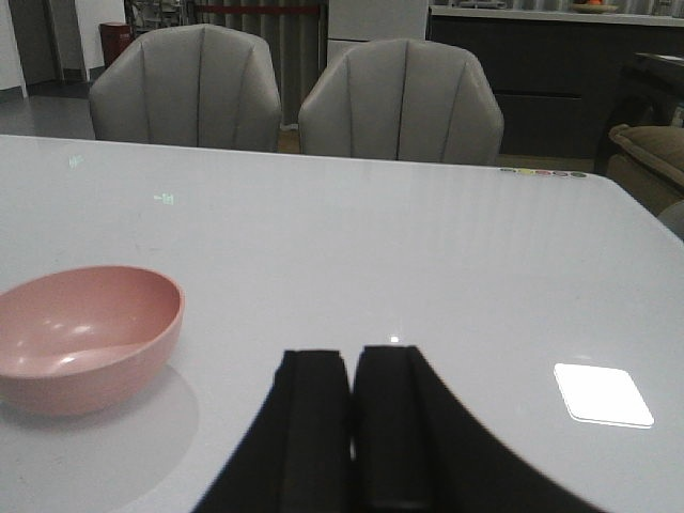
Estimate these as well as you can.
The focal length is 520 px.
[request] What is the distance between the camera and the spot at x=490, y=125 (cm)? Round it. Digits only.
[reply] 114
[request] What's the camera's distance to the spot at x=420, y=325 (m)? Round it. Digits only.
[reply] 0.46
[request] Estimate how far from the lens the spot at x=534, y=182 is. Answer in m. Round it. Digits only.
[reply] 0.82
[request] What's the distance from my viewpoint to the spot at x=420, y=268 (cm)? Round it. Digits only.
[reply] 55
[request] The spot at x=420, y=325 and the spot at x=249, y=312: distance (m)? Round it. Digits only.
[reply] 0.15
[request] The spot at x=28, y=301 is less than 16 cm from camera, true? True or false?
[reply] false
